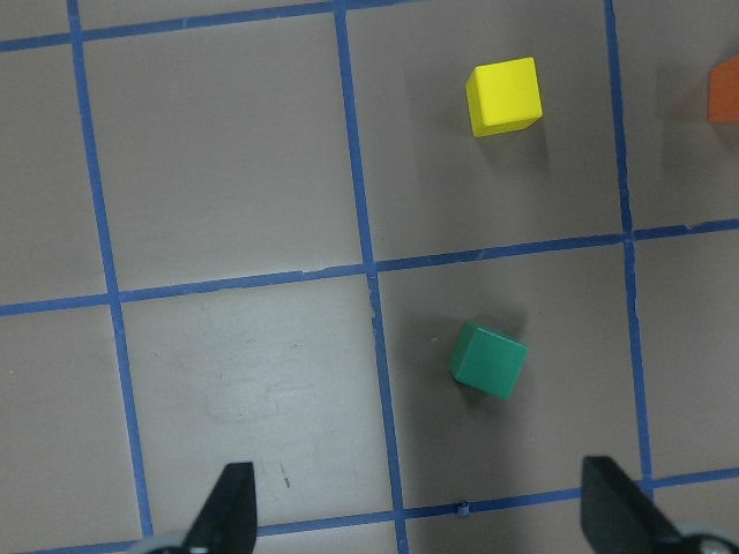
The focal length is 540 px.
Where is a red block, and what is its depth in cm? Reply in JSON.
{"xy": [722, 114], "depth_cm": 47.0}
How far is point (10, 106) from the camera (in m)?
0.478
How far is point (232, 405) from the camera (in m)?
0.498
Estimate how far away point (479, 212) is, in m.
0.491
